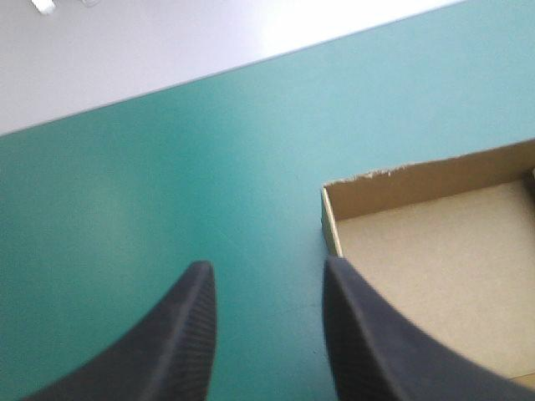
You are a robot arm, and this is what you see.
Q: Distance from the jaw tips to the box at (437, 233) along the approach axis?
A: 285 mm
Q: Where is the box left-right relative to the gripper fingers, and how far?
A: 182 mm to the right
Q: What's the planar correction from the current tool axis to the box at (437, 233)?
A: 182 mm to the right; 135 mm down
